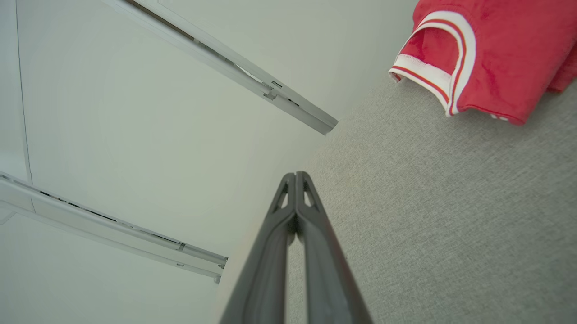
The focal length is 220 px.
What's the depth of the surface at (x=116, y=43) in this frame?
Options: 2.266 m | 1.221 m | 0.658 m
0.658 m

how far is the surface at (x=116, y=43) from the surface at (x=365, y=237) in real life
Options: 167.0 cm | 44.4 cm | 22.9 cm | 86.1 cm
86.1 cm

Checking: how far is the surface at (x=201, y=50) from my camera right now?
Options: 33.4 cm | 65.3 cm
65.3 cm

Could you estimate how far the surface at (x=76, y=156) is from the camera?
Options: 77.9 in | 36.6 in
36.6 in

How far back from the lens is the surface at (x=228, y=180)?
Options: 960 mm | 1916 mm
960 mm

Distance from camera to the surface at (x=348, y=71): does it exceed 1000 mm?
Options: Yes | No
No

